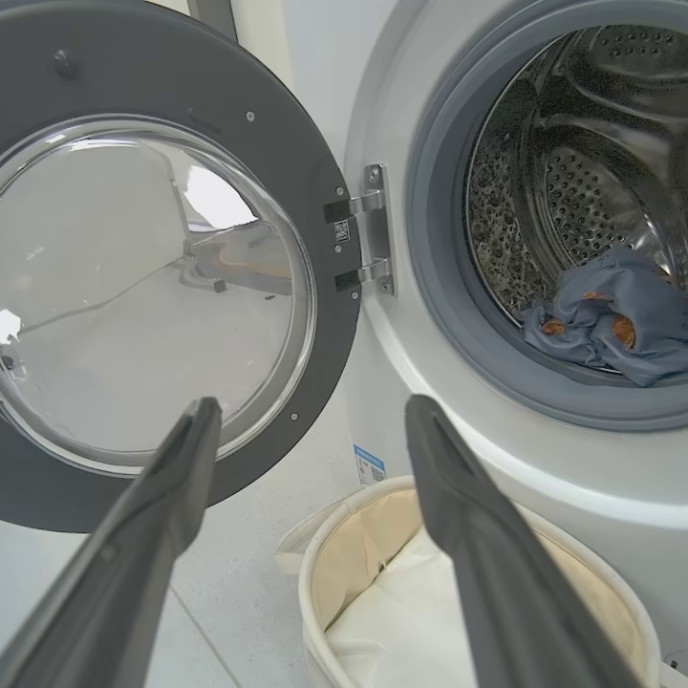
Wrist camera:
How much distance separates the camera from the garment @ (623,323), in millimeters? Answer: Approximately 438 mm
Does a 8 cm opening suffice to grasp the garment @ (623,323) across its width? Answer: No
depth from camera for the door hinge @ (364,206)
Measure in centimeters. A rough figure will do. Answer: Approximately 50 cm
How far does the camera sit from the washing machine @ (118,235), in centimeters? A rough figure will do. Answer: Approximately 40 cm
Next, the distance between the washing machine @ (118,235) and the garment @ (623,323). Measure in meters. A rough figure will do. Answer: Approximately 0.47 m
